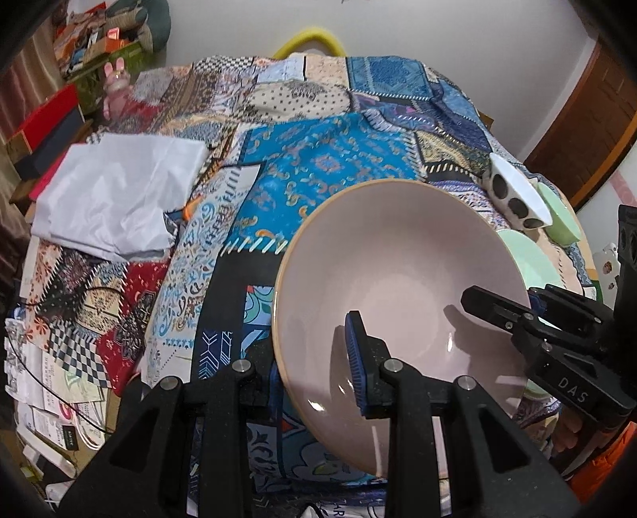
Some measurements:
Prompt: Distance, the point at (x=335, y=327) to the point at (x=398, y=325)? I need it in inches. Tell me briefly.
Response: Measured in 3D, the distance from the point at (x=335, y=327) to the point at (x=398, y=325) is 1.7 inches.

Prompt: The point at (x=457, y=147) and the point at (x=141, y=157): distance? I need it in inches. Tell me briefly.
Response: The point at (x=457, y=147) and the point at (x=141, y=157) sit about 23.1 inches from each other.

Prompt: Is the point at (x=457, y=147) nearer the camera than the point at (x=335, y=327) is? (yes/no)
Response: No

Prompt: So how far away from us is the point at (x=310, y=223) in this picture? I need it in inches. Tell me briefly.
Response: The depth of the point at (x=310, y=223) is 4.3 inches.

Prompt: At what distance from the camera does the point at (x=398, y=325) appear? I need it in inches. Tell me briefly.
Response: The distance from the camera to the point at (x=398, y=325) is 5.8 inches.

